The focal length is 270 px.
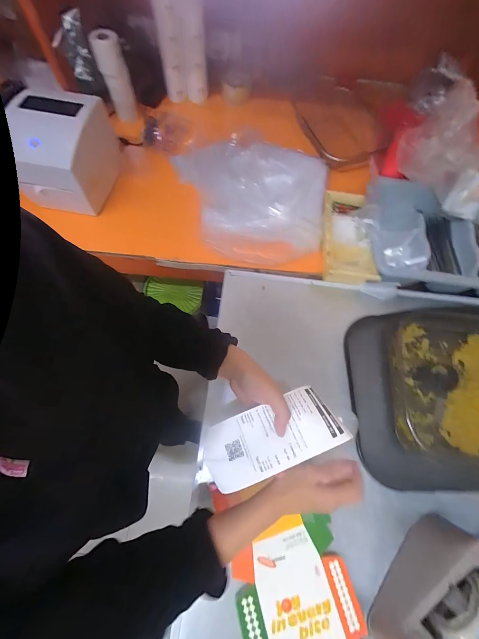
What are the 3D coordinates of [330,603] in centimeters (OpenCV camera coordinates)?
(13.4, 42.0, 39.4)

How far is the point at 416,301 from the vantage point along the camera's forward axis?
61.9cm

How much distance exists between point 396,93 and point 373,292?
70.3cm

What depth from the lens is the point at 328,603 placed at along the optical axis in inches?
15.51

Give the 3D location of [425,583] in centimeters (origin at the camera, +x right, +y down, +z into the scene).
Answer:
(26.4, 37.4, 37.7)

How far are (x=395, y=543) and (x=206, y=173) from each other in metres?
0.868

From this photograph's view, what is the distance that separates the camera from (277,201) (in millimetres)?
691

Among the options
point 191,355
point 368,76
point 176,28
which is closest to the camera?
point 191,355

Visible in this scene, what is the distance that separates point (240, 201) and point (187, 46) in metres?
0.456

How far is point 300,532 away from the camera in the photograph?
0.430 metres

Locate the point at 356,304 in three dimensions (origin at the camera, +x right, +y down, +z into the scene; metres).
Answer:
(0.259, -0.034, 0.591)

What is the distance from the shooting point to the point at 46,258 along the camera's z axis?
29.6cm

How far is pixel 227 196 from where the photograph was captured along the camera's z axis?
26.23 inches

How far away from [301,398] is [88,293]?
11.81 inches

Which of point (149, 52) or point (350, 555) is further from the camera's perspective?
point (149, 52)

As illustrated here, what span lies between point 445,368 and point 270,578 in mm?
477

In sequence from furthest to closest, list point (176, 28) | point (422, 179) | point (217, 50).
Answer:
point (217, 50), point (176, 28), point (422, 179)

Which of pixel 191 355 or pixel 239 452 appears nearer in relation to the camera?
pixel 239 452

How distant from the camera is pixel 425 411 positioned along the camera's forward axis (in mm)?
508

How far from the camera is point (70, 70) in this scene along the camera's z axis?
622mm

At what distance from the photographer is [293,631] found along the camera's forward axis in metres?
0.380

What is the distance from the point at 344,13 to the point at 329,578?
1.091 metres

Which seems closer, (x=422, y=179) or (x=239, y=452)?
(x=239, y=452)
